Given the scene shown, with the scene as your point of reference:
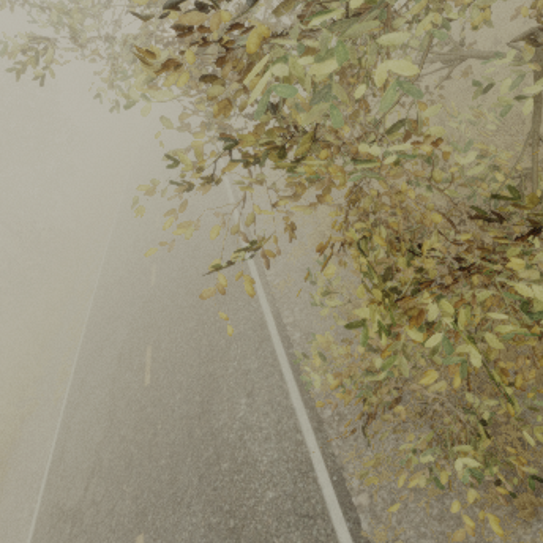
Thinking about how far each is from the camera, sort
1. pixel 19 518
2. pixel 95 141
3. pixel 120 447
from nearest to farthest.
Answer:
1. pixel 120 447
2. pixel 19 518
3. pixel 95 141

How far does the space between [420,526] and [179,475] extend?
473 cm

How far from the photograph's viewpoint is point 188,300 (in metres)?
14.5

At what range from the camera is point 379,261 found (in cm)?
377

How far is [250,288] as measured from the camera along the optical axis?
391 centimetres

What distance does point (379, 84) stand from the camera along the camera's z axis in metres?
2.04

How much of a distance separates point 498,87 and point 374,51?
38.6 ft

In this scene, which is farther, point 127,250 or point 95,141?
point 95,141

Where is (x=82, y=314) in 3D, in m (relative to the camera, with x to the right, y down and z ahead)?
(-7.74, 1.74, 20.21)

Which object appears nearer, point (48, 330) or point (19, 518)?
point (19, 518)

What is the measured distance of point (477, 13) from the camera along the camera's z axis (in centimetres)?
341

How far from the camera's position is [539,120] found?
165 inches

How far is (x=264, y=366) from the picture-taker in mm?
10350

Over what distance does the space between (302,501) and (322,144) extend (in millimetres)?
6413

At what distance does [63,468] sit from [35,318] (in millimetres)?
12993

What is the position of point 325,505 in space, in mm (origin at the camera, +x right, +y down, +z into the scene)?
(756, 3347, 7314)

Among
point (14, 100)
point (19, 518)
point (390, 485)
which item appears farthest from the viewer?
point (14, 100)

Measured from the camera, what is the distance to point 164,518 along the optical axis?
351 inches

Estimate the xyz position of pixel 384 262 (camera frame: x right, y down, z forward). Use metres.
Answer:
(0.81, -0.07, 3.75)

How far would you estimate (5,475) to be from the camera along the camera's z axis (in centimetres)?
1456
